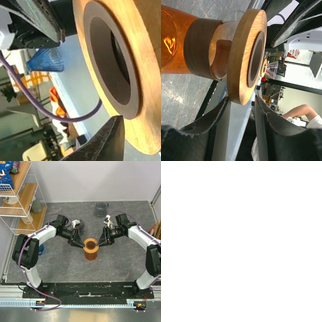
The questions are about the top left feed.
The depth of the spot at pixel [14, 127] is 6392 millimetres.
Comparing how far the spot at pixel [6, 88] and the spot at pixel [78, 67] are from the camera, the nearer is the spot at pixel [78, 67].
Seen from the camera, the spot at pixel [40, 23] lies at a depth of 204 millimetres.
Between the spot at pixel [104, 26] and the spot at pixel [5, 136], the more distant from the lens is the spot at pixel [5, 136].
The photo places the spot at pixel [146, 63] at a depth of 127 millimetres.
